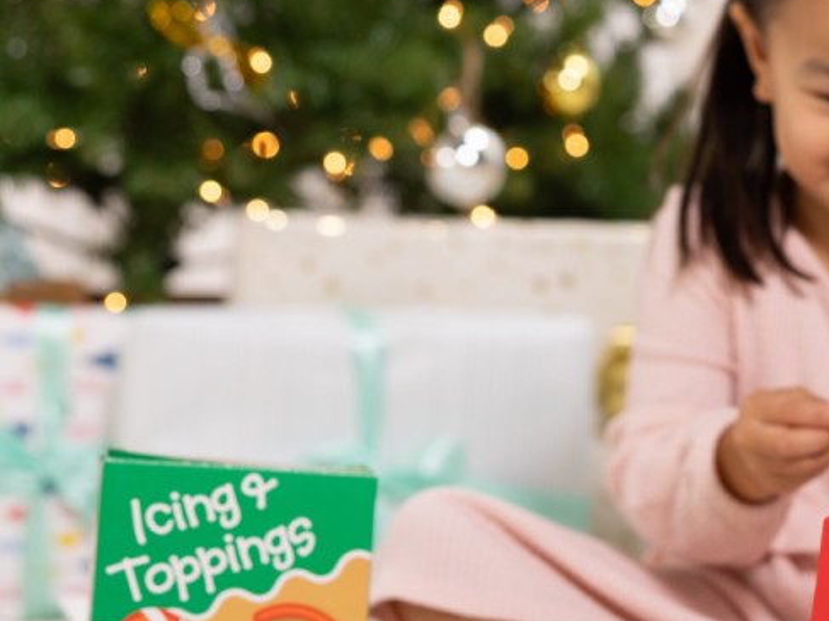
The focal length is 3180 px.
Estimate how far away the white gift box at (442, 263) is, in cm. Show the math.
Edges: (236, 255), (638, 279)
Real span ≈ 24.6 cm
Span in pixels = √((638 - 236)² + (279 - 255)²) = 403 px
Distance from the camera = focal length × real span / span in pixels = 3180 × 24.6 / 403 = 194.1 cm
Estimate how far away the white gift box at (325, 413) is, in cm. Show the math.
Edges: (119, 364), (595, 426)
Real span ≈ 27.3 cm
Span in pixels = √((595 - 119)² + (426 - 364)²) = 480 px
Distance from the camera = focal length × real span / span in pixels = 3180 × 27.3 / 480 = 180.9 cm
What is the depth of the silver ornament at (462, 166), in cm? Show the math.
Edges: (461, 113), (461, 209)
Real span ≈ 6.0 cm
Span in pixels = 209 - 113 = 96 px
Distance from the camera = focal length × real span / span in pixels = 3180 × 6.0 / 96 = 198.8 cm
